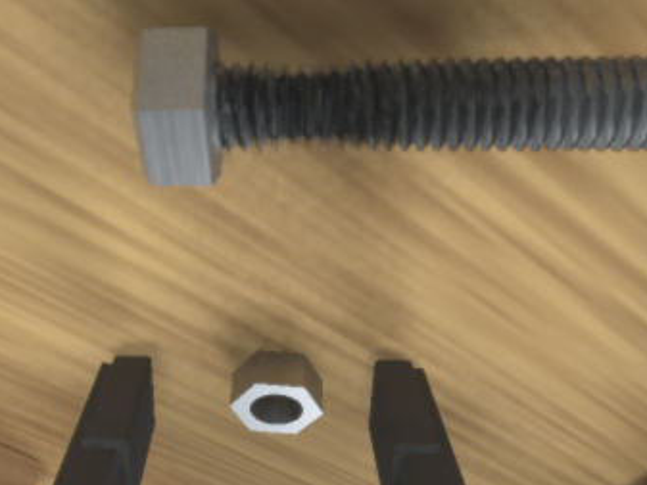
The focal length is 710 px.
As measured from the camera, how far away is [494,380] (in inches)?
5.80

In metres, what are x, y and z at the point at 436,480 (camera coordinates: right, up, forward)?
(0.017, -0.036, 0.107)

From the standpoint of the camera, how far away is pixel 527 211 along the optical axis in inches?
4.61

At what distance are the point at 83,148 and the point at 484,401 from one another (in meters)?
0.097

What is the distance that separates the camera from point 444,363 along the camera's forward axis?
0.470ft

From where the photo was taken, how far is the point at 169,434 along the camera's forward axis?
16.0 centimetres

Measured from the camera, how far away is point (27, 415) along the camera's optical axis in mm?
155

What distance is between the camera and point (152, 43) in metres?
0.084

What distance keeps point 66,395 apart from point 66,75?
3.11 inches

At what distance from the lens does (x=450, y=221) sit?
0.118m

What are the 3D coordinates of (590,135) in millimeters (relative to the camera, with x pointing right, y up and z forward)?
(32, 13, 90)

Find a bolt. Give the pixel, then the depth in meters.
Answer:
[413, 104], 0.089 meters

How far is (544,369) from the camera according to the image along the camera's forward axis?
14.5 cm

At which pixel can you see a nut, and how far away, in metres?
[277,380], 0.135 metres
